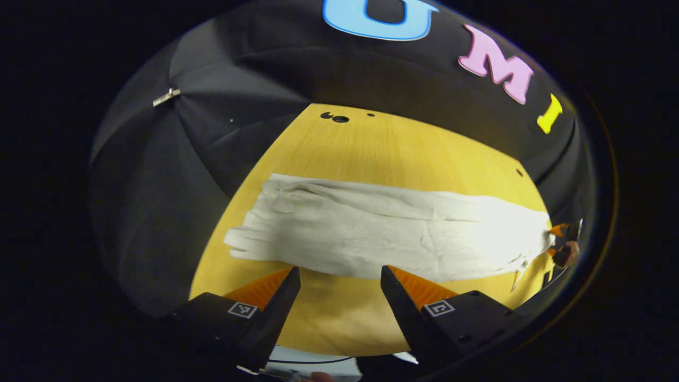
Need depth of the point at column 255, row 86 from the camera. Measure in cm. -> ~45.4 centimetres
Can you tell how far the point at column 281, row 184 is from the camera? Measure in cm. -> ~28.8 centimetres
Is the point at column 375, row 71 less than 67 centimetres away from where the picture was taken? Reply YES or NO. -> YES
